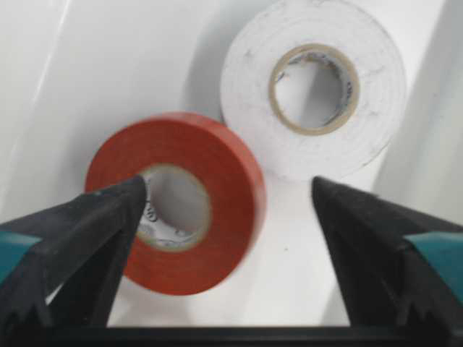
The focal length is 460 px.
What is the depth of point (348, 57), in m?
0.19
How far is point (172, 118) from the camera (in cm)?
17.0
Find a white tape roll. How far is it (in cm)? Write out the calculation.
Location: (333, 34)
Edge pixels: (221, 90), (405, 90)
Span in pixels = 405 - 221 = 184 px
Real span ≈ 7.7 cm
Depth = focal length × real span / span in pixels = 460 × 7.7 / 184 = 19.2 cm
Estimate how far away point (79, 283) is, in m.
0.13
